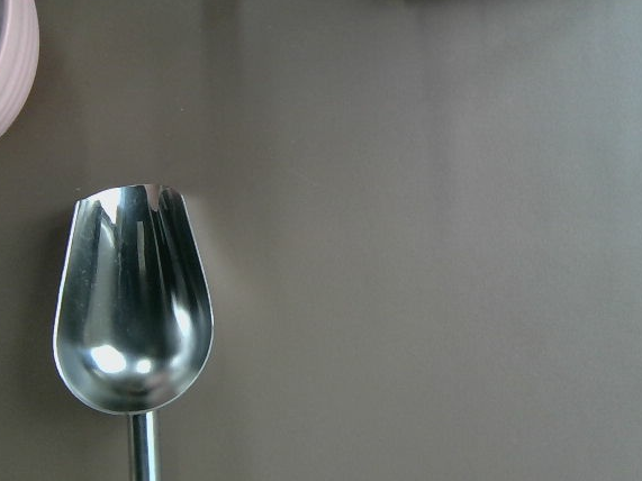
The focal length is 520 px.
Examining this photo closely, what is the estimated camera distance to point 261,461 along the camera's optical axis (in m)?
0.36

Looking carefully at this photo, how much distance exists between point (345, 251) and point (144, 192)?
0.460 feet

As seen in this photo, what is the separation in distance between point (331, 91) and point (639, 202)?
0.760ft

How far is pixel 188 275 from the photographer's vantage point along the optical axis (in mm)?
337

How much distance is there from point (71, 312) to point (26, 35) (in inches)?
6.49

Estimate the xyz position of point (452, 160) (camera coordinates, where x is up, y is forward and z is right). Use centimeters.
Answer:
(5.6, 36.3, 9.2)

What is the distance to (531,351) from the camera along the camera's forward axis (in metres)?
0.36

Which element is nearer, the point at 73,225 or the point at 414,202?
the point at 73,225

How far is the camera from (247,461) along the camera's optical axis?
1.171 feet

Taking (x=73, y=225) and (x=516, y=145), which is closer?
(x=73, y=225)

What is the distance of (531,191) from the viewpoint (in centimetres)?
36.4

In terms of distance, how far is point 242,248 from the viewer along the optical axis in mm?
359

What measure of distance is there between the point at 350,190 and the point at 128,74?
0.17 metres

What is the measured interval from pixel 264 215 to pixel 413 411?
0.17 m

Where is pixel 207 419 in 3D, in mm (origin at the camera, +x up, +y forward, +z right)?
(-123, 357, -78)

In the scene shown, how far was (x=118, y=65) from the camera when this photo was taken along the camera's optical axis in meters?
0.36

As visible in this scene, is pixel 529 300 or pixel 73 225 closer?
pixel 73 225

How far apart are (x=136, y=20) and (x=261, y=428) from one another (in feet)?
0.96

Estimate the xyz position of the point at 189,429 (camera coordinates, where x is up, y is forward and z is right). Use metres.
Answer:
(-0.130, 0.356, -0.090)

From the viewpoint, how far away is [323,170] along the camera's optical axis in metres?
0.36

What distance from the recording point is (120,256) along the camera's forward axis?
34.1 cm
